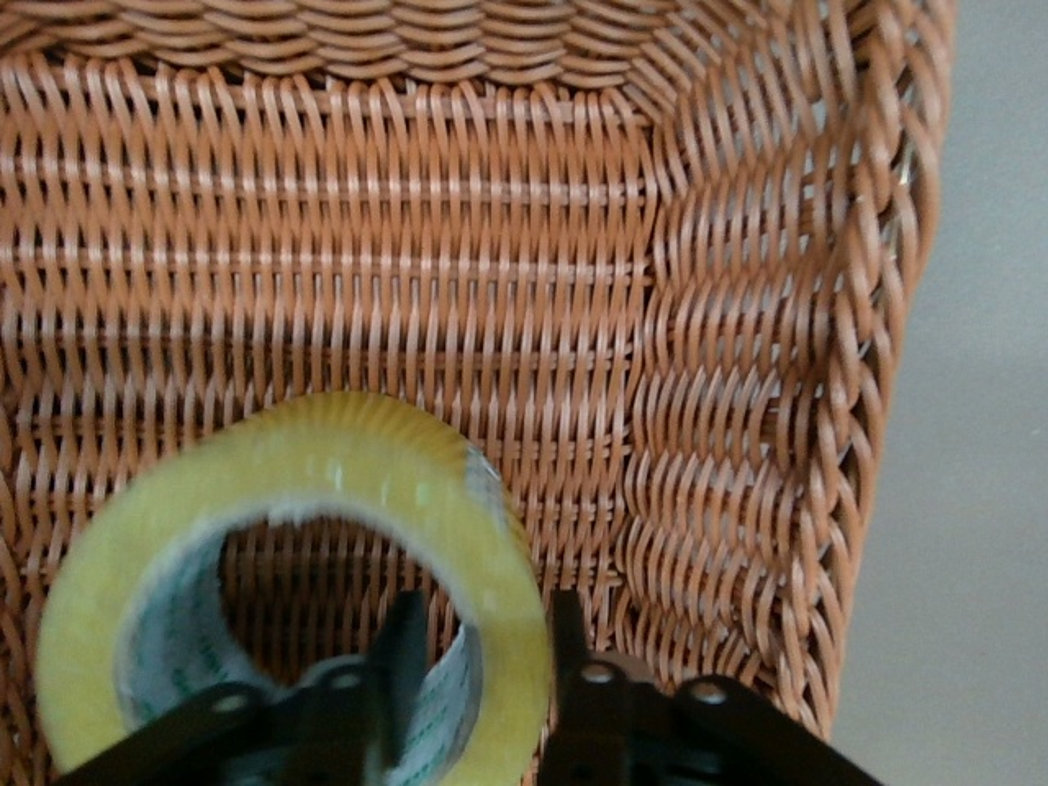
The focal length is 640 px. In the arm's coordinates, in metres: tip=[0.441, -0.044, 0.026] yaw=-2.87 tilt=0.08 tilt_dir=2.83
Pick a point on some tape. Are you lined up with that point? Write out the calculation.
Tape: pixel (136, 639)
Spot straight below the gripper: (486, 626)
Offset right in the image ≈ -0.074 m
Offset up in the image ≈ 0.014 m (measured parallel to the ground, though from here the point appears below the landing spot)
Image right, in the arm's axes = (cos(yaw), sin(yaw)) = (cos(-2.87), sin(-2.87)) = (-0.963, -0.268)
Image up, in the arm's axes = (-sin(yaw), cos(yaw)) = (0.268, -0.963)
Move = offset right · image right + offset up · image up = -0.074 · (-0.963, -0.268) + 0.014 · (0.268, -0.963) = (0.075, 0.006) m
Goal = tip + move = (0.441, -0.044) + (0.075, 0.006) = (0.516, -0.038) m
Distance to move = √(0.075² + 0.006²) = 0.075 m
Lined up (within 0.02 m)? 0.075 ≥ 0.02, so no
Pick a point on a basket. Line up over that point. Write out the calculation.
Basket: pixel (616, 233)
Spot straight below the gripper: (486, 626)
Offset right in the image ≈ 0.037 m
Offset up in the image ≈ 0.101 m
Image right, in the arm's axes = (cos(yaw), sin(yaw)) = (cos(-2.87), sin(-2.87)) = (-0.963, -0.268)
Image up, in the arm's axes = (-sin(yaw), cos(yaw)) = (0.268, -0.963)
Move = offset right · image right + offset up · image up = 0.037 · (-0.963, -0.268) + 0.101 · (0.268, -0.963) = (-0.009, -0.107) m
Goal = tip + move = (0.441, -0.044) + (-0.009, -0.107) = (0.432, -0.151) m
Distance to move = √((-0.009)² + (-0.107)²) = 0.107 m
Lined up to begin with (within 0.02 m)? 0.107 ≥ 0.02, so no
